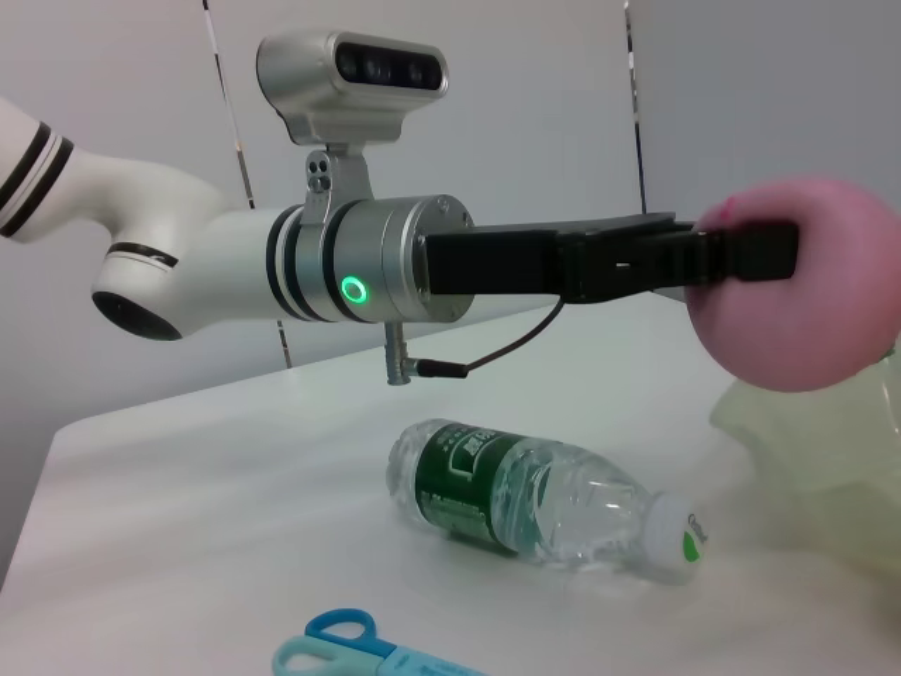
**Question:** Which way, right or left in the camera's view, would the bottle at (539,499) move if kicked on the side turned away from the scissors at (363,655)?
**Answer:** left

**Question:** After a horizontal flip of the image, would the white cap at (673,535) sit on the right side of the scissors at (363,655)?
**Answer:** no

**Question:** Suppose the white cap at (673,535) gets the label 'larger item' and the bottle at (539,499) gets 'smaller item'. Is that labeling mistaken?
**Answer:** yes

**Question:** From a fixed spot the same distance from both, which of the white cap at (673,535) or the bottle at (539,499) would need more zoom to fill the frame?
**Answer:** the white cap

